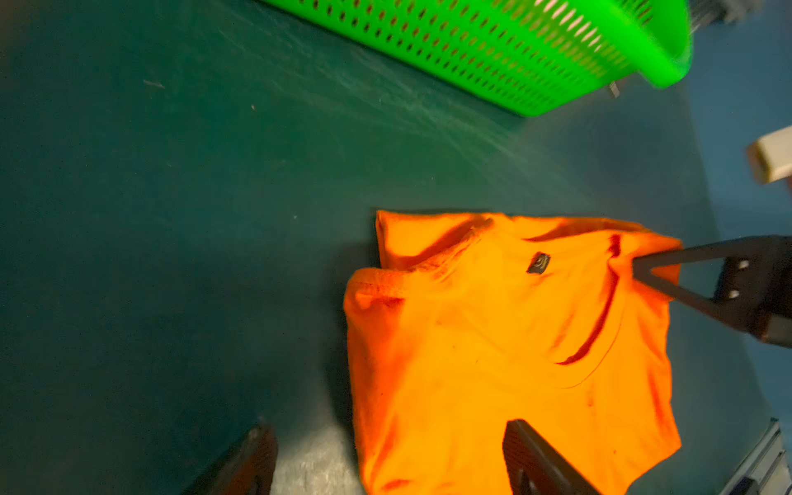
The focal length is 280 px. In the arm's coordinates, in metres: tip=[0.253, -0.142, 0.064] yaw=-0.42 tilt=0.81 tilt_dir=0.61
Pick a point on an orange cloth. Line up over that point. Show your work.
Orange cloth: at (482, 342)
Spot straight below the gripper: (354, 388)
Offset right in the picture ~ 0.087 m
Offset up in the picture ~ 0.014 m
Picture right, in the arm's axes = (cos(yaw), sin(yaw)) = (cos(-0.42), sin(-0.42)) = (0.913, -0.408)
Picture up, in the arm's axes = (-sin(yaw), cos(yaw)) = (0.408, 0.913)
Move = offset right * picture right + offset up * picture up = 0.087 * (0.913, -0.408) + 0.014 * (0.408, 0.913) = (0.085, -0.023) m
New position = tip + move = (0.253, -0.142) + (0.085, -0.023) = (0.338, -0.165) m
Distance to move = sqrt(0.085**2 + (-0.023)**2) = 0.088 m
Lined up already (within 0.02 m)? 0.088 >= 0.02, so no
